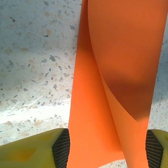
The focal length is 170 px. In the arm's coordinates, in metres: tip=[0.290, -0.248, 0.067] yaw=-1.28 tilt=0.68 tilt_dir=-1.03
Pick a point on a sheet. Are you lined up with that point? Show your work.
Sheet: pixel (119, 46)
Spot straight below the gripper: (63, 98)
Gap right in the picture ≈ 0.054 m
Gap up in the picture ≈ 0.035 m
Picture right, in the arm's axes = (cos(yaw), sin(yaw)) = (cos(-1.28), sin(-1.28)) = (0.287, -0.958)
Picture up, in the arm's axes = (-sin(yaw), cos(yaw)) = (0.958, 0.287)
Move = gap right × picture right + gap up × picture up = 0.054 × (0.287, -0.958) + 0.035 × (0.958, 0.287) = (0.049, -0.042) m
Goal = tip + move = (0.290, -0.248) + (0.049, -0.042) = (0.339, -0.290) m
Distance to move = √(0.049² + (-0.042)²) = 0.065 m
Lined up (within 0.02 m)? 0.065 ≥ 0.02, so no
